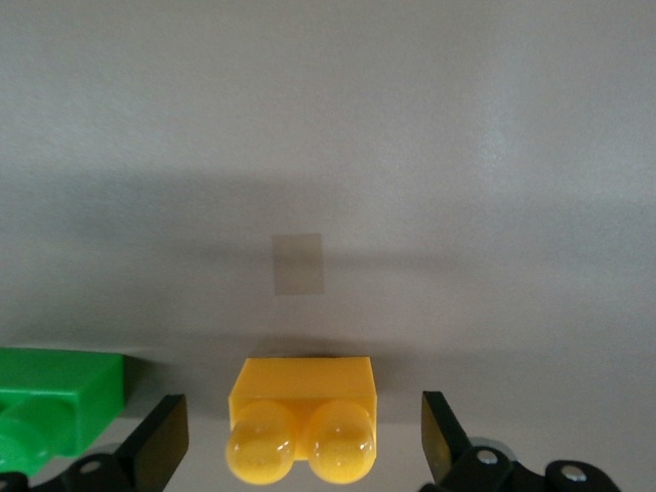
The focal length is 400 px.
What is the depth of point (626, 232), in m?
0.195
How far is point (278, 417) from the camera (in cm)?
16.1
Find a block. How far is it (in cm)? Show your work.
Location: (299, 409)
Edge pixels: (300, 357), (301, 459)
Size in the image = √((301 - 300)² + (459 - 357)²) = 102 px
Physical size ≈ 4.7 cm
Depth = focal length × physical size / size in the image = 400 × 4.7 / 102 = 18.4 cm
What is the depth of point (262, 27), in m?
0.177
